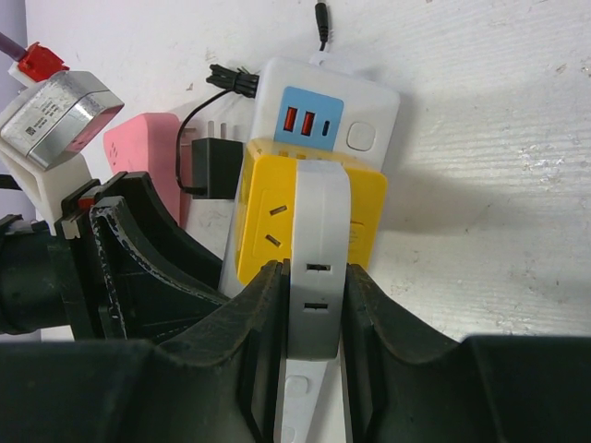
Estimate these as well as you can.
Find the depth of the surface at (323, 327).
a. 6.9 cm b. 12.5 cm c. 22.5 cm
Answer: b
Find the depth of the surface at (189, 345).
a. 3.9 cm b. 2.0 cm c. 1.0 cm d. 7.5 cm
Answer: d
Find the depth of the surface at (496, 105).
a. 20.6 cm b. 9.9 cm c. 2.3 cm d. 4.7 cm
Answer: a
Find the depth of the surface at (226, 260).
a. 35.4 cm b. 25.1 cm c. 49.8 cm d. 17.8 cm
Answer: b
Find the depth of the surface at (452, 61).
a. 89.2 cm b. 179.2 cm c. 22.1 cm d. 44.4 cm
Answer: c
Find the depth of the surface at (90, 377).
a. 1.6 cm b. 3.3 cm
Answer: b
